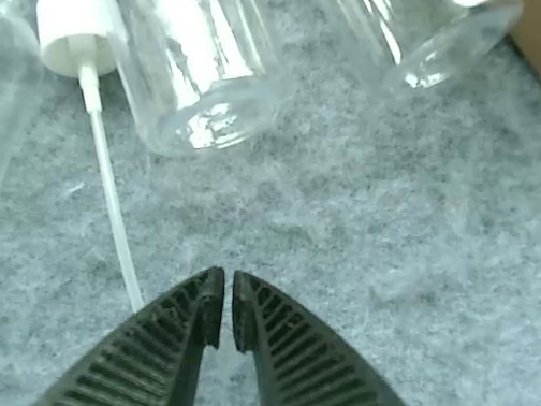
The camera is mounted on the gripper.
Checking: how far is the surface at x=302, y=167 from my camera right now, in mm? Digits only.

144

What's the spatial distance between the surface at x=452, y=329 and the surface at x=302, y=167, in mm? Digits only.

62

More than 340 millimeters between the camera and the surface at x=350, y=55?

No

